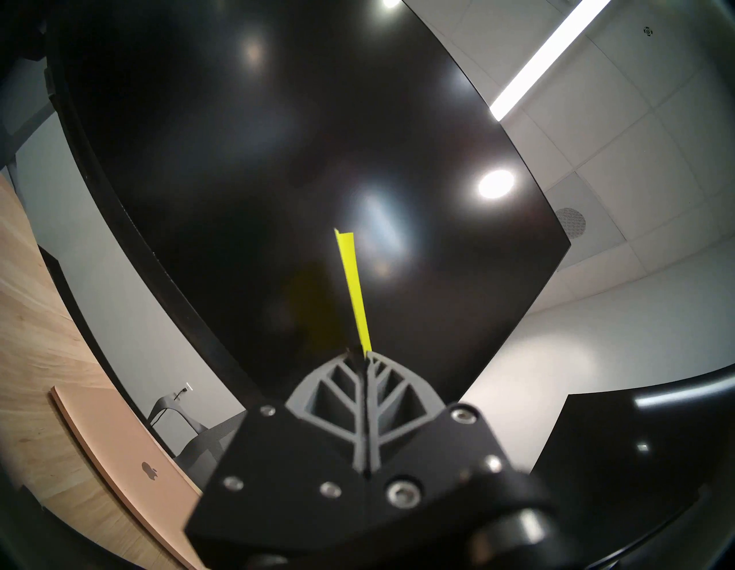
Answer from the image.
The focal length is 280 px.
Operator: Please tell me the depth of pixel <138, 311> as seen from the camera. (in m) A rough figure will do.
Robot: Depth: 1.99 m.
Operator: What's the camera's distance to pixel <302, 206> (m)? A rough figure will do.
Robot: About 0.19 m from the camera.
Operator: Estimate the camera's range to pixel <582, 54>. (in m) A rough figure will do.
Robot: 1.19 m, roughly.
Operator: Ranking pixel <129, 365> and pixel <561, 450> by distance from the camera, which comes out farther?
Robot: Pixel <129, 365>, I'd say.
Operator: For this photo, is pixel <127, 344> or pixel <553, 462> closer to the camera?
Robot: Pixel <553, 462> is closer to the camera.
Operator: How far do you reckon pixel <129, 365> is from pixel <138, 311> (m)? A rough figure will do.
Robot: Straight line: 0.43 m.
